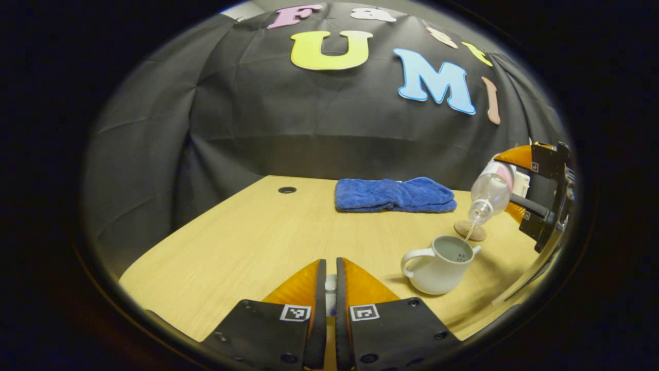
1. From the camera, how far is the folded blue towel near (394,195)? No need to be exact. Use a full sentence.
Along the camera's viewing axis, the folded blue towel near (394,195) is 41 cm out.
2. Depth to the round cork coaster near (463,230), please. No need to be exact. Use a full sentence.
The depth of the round cork coaster near (463,230) is 28 cm.
3. Camera-to-point at (436,105) range? No need to be exact. Use a full sentence.
The point at (436,105) is at a depth of 47 cm.
4. Estimate the camera's range to the point at (370,236). No need to be exact. Use a full sentence.
The photo places the point at (370,236) at a depth of 30 cm.
5. Depth of the point at (423,85) from the viewer? No need to be exact. Use a full sentence.
From the viewpoint of this photo, the point at (423,85) is 44 cm away.
6. I'm trying to figure out if the point at (260,248) or the point at (287,187) is closer to the camera. Which? Use a full sentence.
Between the point at (287,187) and the point at (260,248), the nearer to the camera turns out to be the point at (260,248).
7. What depth does the camera see the point at (361,134) at? No need to be exact. Use a full sentence.
Measured from the camera, the point at (361,134) is 55 cm away.
